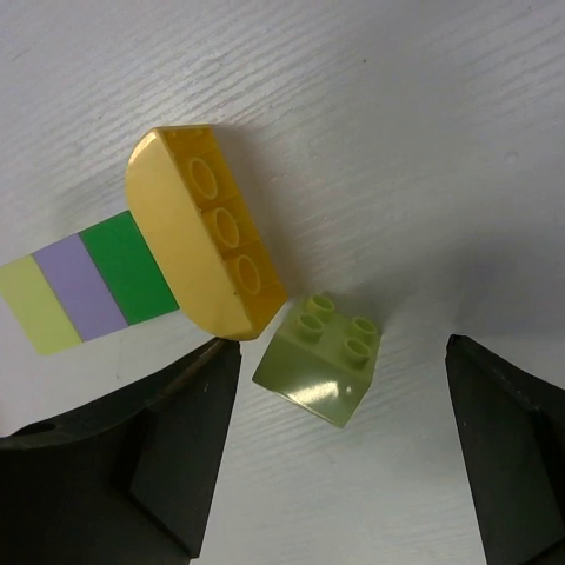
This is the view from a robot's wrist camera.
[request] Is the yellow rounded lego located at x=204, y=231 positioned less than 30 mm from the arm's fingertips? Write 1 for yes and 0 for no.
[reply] 0
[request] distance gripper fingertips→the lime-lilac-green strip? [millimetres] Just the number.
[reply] 81
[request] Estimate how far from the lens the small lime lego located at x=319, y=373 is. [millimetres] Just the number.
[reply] 133
